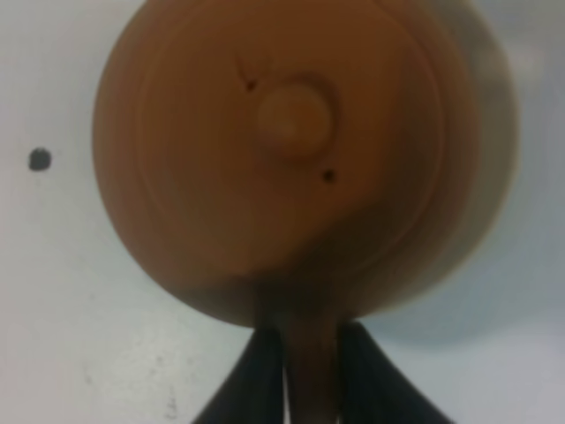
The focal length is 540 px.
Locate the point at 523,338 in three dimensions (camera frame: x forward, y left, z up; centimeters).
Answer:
(17.0, -7.5, -3.9)

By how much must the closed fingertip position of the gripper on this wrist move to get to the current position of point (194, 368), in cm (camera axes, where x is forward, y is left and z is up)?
(5.2, 3.1, -2.0)

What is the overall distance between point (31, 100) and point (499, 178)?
0.14 m

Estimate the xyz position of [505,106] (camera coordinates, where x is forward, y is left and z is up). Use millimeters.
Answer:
(163, -67, 32)

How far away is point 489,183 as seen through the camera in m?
0.17

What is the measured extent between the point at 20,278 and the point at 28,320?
0.044ft

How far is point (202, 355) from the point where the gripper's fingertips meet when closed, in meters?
0.06

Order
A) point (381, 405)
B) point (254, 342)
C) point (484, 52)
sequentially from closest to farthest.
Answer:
point (381, 405) < point (254, 342) < point (484, 52)

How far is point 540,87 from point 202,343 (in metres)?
0.13

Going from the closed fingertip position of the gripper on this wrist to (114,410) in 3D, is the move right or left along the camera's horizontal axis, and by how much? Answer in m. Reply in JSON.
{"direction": "left", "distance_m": 0.057}

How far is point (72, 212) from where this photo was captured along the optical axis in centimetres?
16.9

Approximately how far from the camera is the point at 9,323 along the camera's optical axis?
172 millimetres

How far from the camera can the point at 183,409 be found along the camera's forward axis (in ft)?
0.57

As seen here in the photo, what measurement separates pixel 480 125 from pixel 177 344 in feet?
0.38

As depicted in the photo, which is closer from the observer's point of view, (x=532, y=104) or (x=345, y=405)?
(x=345, y=405)

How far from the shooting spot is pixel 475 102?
0.16m

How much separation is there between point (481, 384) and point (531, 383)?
1.6 cm

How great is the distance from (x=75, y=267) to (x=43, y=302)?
0.01 metres

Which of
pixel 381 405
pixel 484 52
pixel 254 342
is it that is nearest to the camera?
pixel 381 405

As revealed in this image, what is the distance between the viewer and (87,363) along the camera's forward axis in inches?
6.80

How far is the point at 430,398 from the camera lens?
6.80 inches

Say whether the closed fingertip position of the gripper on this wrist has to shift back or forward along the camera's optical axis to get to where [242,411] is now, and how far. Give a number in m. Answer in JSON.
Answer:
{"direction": "back", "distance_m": 0.037}

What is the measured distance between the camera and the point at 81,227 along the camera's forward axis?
0.555 ft

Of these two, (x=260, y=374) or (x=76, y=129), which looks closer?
(x=260, y=374)

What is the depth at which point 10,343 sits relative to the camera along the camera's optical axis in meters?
0.17

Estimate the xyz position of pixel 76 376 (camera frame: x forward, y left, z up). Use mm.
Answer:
(173, 66, -52)

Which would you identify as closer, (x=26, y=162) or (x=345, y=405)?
(x=345, y=405)
